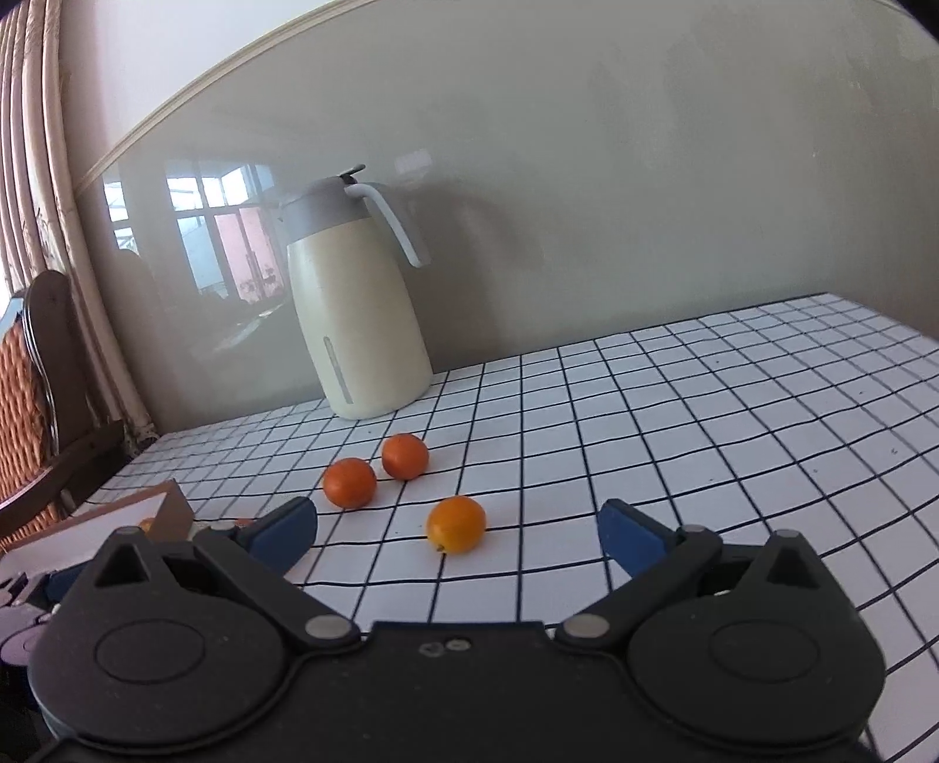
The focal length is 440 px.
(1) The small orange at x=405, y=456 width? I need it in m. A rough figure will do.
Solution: Around 0.04 meters, I'd say.
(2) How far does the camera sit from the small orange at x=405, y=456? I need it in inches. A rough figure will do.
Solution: Approximately 13 inches.
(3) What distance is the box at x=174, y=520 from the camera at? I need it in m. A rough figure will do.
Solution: That's 0.33 meters.
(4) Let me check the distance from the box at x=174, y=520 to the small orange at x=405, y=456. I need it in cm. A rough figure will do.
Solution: Roughly 23 centimeters.
